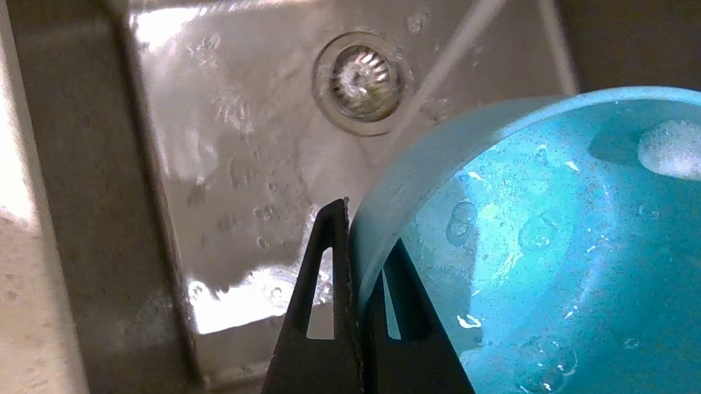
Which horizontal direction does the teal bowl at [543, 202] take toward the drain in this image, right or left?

left

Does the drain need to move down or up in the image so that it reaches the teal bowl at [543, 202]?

down

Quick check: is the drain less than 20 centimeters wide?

Yes

